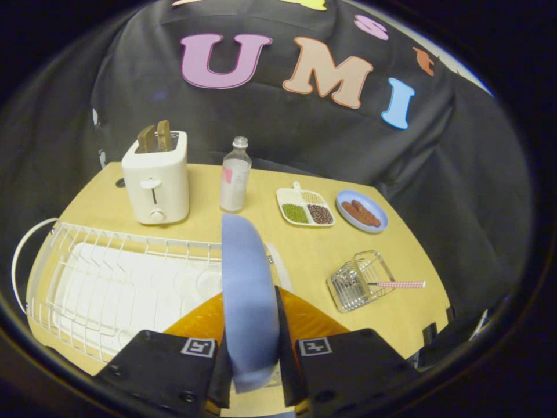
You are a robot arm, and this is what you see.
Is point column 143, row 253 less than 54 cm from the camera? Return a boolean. true
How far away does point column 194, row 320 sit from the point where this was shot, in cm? 8 cm
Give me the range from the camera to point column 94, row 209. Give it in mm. 323 mm
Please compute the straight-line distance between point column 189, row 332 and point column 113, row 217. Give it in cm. 45 cm
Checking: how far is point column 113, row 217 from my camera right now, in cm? 33 cm
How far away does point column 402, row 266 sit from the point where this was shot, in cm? 46 cm
